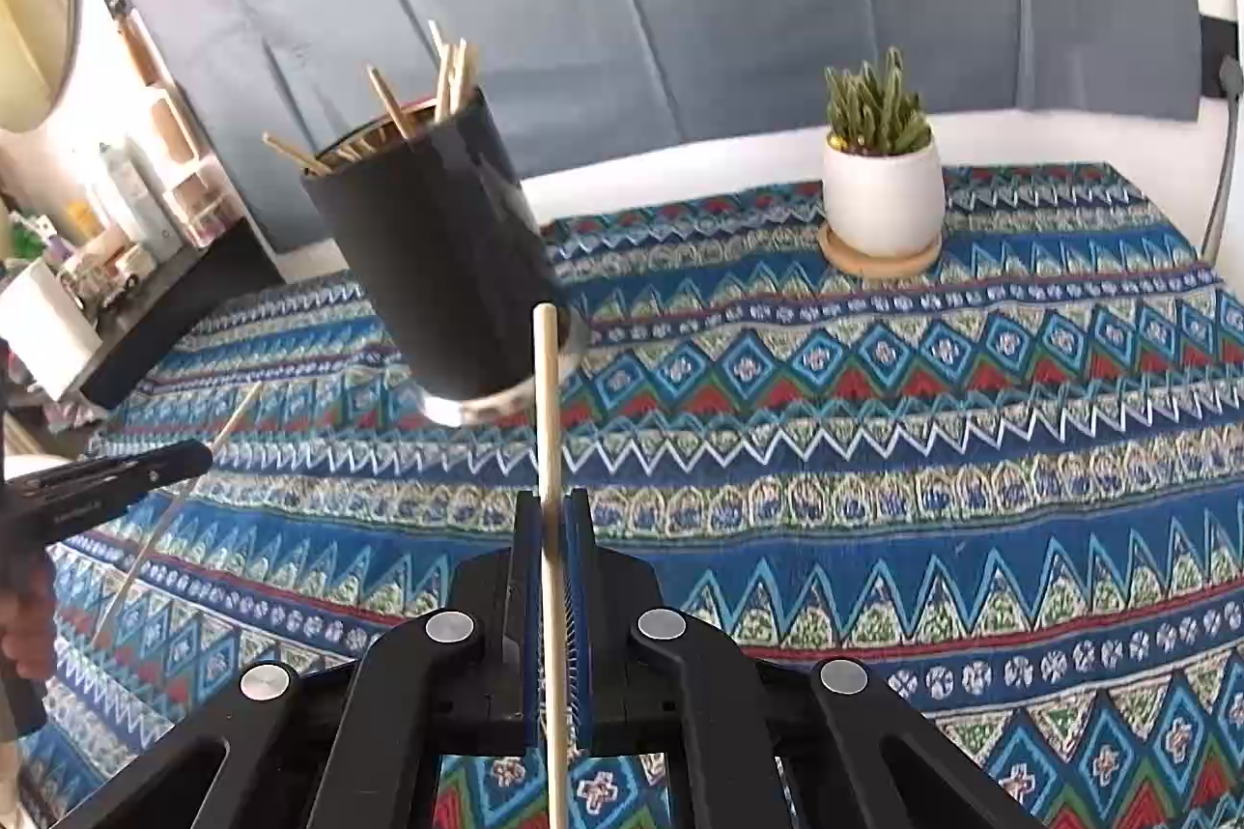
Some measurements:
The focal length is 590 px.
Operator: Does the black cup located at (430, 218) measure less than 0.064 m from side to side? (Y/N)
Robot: N
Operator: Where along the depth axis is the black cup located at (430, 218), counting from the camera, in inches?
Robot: approximately 10.8 in
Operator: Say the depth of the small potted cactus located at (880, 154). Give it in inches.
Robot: approximately 11.1 in
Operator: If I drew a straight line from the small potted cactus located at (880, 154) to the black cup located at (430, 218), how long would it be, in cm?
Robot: approximately 25.0 cm
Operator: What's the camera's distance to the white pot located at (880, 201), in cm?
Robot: approximately 28.1 cm
